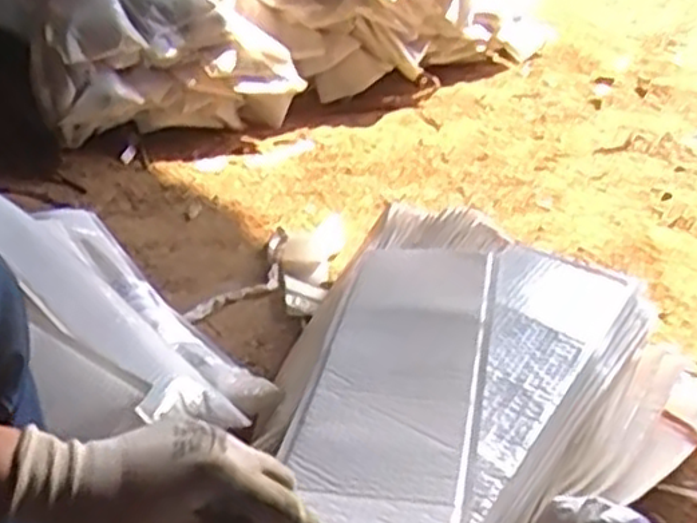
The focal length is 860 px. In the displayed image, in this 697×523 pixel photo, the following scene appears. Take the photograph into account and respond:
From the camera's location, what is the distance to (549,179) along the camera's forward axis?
1.759 metres

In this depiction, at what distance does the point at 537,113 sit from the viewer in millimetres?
2080

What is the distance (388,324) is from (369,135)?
0.970 metres

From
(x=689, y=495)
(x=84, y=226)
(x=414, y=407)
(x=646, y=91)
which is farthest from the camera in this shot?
(x=646, y=91)

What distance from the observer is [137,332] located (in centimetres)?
101.5

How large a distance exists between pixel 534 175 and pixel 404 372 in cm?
96.0

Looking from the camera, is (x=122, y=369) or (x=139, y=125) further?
(x=139, y=125)

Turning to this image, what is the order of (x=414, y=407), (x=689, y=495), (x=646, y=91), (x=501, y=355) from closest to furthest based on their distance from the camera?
(x=414, y=407) < (x=501, y=355) < (x=689, y=495) < (x=646, y=91)

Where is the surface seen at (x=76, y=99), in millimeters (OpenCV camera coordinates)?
(-491, -293, 1540)

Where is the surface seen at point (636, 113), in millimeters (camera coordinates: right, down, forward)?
(689, -356, 2066)

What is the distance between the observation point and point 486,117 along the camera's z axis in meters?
2.018

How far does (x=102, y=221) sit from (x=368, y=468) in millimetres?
894

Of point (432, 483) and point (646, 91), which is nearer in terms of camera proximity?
point (432, 483)

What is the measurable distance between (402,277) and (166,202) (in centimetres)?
64.4

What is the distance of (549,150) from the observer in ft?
6.135

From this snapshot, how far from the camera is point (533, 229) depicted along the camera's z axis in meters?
1.587

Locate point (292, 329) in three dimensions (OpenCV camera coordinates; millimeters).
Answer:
(-85, 103, 1316)

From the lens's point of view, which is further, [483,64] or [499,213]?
[483,64]

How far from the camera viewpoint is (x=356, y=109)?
6.324ft

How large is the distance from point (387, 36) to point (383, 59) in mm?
54

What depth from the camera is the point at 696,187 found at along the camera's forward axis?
170.6 centimetres

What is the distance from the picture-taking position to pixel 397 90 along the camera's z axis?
2050mm

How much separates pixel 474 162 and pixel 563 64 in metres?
0.680
